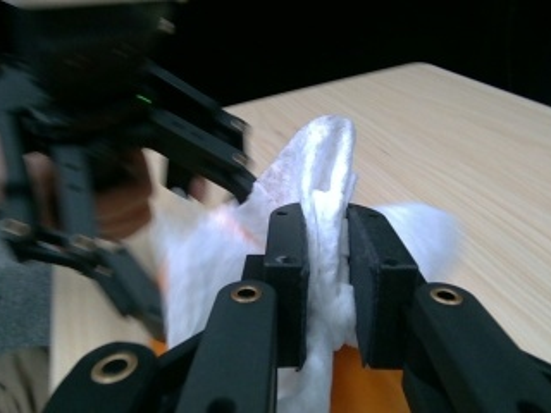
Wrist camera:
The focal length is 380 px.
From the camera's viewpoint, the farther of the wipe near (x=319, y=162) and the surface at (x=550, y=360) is the surface at (x=550, y=360).
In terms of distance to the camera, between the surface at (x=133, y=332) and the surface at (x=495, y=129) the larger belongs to the surface at (x=495, y=129).
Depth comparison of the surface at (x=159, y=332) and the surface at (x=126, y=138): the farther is the surface at (x=126, y=138).
